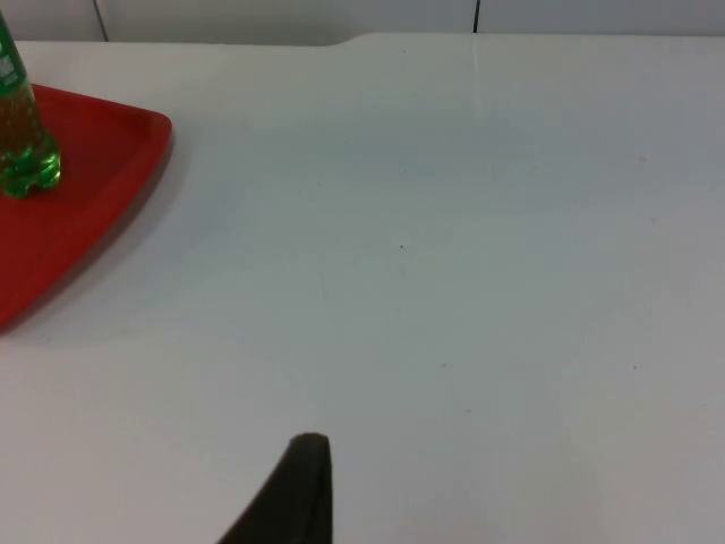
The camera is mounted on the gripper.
the spot at (384, 78) z-depth	67.5 centimeters
camera proximity the spot at (122, 279) vs the spot at (620, 421)	the spot at (620, 421)
the spot at (306, 183) camera range	57.8 centimeters
